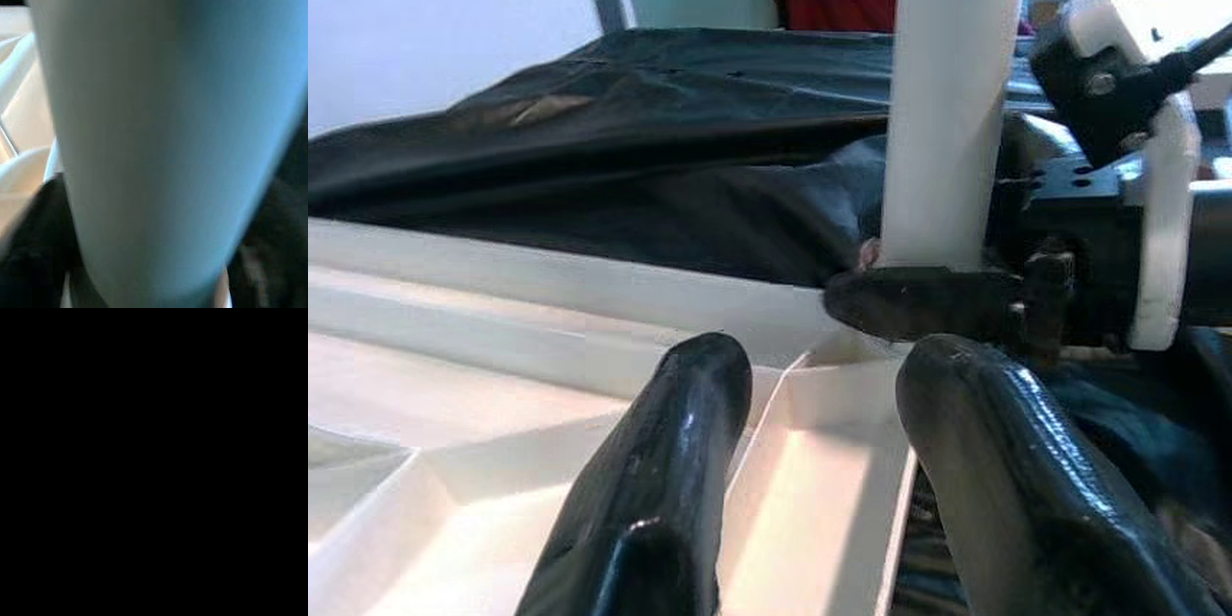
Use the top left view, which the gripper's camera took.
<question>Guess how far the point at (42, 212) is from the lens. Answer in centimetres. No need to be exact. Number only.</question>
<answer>6</answer>
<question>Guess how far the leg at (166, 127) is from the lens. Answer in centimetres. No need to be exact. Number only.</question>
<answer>5</answer>
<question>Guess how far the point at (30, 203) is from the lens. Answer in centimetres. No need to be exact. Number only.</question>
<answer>7</answer>
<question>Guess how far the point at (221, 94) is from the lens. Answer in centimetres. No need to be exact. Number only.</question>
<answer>4</answer>
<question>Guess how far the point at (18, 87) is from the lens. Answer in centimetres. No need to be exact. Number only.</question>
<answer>24</answer>
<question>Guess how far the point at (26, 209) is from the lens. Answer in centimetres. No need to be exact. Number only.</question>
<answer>6</answer>
